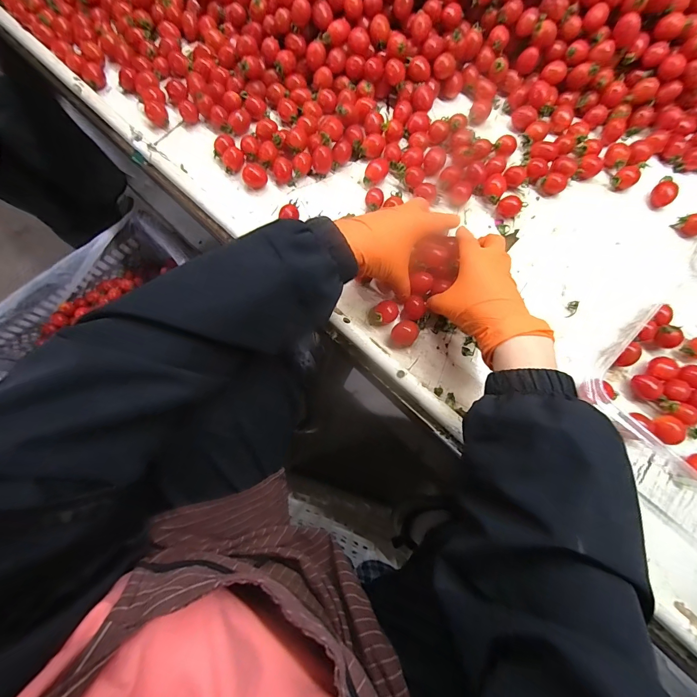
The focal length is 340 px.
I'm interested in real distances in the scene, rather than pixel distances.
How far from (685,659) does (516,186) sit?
1.648 feet

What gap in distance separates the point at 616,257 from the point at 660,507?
27.1cm

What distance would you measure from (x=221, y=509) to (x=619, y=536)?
0.34 m

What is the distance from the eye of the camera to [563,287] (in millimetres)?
394

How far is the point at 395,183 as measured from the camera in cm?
43.6

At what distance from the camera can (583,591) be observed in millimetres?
199

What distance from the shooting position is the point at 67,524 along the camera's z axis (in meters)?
0.18

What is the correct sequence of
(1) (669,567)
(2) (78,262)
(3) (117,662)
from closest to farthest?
(3) (117,662) → (1) (669,567) → (2) (78,262)

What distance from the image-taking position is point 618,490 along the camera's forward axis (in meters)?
0.21

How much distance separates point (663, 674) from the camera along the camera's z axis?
2.064ft

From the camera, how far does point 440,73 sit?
0.44 meters

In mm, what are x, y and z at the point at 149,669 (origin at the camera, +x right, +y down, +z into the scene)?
(-104, 168, 178)

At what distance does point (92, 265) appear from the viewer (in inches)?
25.59

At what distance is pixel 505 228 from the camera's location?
1.357 feet

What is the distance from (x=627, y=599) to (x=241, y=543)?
335 mm

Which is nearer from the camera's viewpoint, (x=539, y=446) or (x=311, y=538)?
(x=539, y=446)

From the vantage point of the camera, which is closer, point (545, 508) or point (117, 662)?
point (117, 662)

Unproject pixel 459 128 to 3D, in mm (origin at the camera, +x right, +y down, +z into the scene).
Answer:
(139, -274, 425)

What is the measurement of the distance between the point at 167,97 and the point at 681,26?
62.6cm

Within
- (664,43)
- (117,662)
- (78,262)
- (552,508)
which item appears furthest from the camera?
(78,262)

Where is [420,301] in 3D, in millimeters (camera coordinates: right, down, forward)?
(80, -52, 378)

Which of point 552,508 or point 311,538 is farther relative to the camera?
point 311,538

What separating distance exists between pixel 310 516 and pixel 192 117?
701mm
